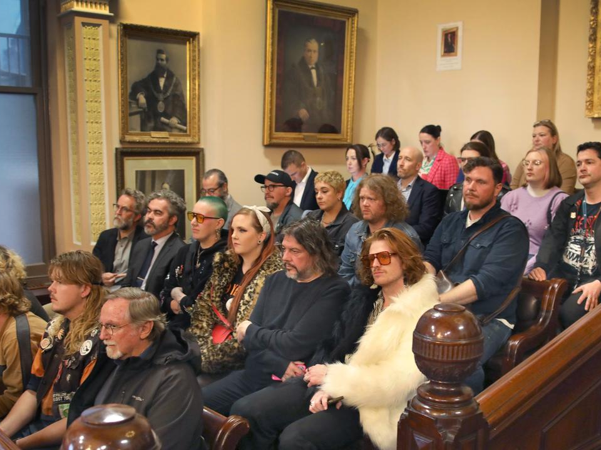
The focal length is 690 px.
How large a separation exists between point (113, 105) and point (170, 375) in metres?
4.78

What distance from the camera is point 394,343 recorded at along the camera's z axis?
9.30 ft

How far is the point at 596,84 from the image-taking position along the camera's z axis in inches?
256

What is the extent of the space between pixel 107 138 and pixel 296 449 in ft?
15.2

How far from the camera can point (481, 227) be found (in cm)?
366

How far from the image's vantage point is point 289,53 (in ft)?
25.6

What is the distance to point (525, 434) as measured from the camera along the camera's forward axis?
2.07 metres

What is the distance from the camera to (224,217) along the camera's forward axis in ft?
15.5

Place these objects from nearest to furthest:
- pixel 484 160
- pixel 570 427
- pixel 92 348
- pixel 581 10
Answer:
pixel 570 427, pixel 92 348, pixel 484 160, pixel 581 10

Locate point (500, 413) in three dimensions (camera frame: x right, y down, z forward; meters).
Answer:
(0.56, 0.53, 1.92)

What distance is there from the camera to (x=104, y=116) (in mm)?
6723

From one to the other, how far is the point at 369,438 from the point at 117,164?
4743mm

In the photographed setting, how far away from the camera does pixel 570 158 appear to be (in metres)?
6.20

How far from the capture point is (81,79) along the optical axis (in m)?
6.61

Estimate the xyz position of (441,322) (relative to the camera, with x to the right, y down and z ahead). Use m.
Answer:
(0.36, 0.25, 1.75)

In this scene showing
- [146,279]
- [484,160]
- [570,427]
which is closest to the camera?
[570,427]

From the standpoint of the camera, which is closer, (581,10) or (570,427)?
(570,427)

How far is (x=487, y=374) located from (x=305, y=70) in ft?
16.9

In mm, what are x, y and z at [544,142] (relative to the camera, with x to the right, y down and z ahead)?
(2213, -753, 6230)

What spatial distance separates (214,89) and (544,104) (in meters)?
3.41

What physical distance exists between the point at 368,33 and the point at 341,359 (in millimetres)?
6139

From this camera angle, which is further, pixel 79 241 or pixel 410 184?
pixel 79 241
